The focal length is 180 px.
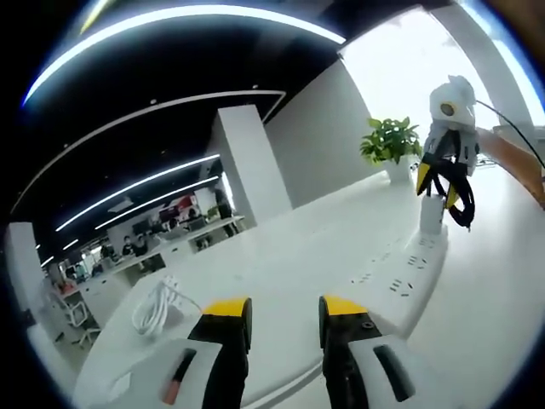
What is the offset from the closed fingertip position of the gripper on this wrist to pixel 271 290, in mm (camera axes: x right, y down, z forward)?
(-13, 72, 150)

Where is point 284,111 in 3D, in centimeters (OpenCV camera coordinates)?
(8.2, -207.4, 316.4)

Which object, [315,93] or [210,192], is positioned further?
[210,192]

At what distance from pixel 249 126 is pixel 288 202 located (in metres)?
1.450

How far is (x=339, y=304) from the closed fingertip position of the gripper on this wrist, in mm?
49

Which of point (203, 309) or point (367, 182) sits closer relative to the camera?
point (203, 309)

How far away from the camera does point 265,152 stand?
2.845 m

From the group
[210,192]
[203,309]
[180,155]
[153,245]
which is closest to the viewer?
[203,309]

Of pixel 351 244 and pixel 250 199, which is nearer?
pixel 351 244

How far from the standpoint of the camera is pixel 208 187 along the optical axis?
15.902ft

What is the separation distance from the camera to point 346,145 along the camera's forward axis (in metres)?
2.485

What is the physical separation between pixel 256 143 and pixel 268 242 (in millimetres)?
2557

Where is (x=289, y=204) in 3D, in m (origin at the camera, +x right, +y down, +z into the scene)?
(0.142, -0.179, 3.058)

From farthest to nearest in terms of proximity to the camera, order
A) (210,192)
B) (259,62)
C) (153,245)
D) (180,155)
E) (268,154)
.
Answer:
1. (210,192)
2. (180,155)
3. (268,154)
4. (153,245)
5. (259,62)

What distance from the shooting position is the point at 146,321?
200mm

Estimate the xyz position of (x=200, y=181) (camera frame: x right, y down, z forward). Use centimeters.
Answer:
(-233.5, -100.2, 482.5)

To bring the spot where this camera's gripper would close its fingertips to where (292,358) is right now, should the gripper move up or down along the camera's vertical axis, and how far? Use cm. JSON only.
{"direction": "down", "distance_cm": 8.3}

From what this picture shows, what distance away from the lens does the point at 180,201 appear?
175.18 inches

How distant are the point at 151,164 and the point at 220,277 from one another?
13.410 ft

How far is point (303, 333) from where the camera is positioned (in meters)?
0.160

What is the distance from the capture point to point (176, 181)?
175.22 inches

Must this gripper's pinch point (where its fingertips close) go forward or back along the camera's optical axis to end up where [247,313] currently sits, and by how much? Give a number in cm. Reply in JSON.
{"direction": "back", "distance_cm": 3.4}

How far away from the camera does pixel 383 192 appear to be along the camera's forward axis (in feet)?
2.211

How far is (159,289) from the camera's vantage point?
27.7 centimetres

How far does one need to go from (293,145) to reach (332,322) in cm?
361.2

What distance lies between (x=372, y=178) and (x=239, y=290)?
1307 mm

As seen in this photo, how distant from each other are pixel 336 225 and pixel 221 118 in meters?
2.751
